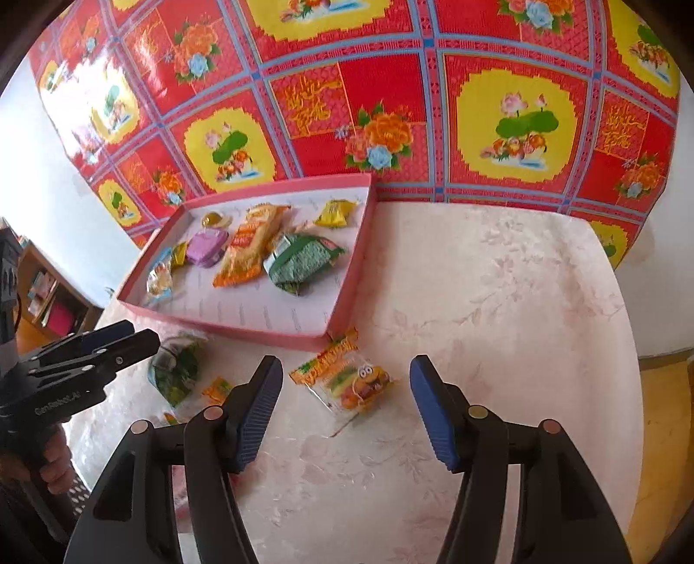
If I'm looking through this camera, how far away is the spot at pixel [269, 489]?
12.5 cm.
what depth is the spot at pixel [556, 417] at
10.7 cm.
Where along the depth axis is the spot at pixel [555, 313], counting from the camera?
14.4 cm.
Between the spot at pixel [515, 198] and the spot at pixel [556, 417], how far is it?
20.5 cm.
